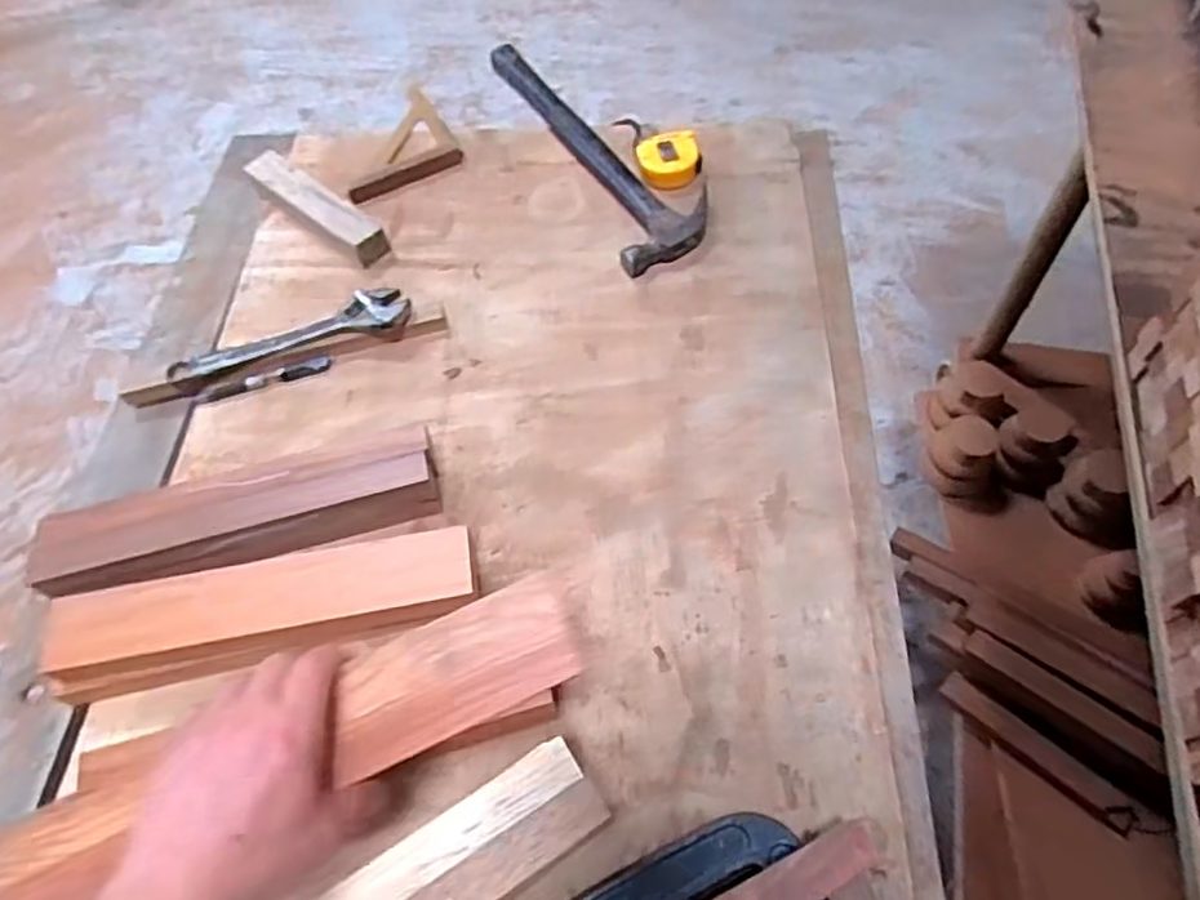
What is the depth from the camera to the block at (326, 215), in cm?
89.2
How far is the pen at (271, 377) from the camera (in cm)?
78.9
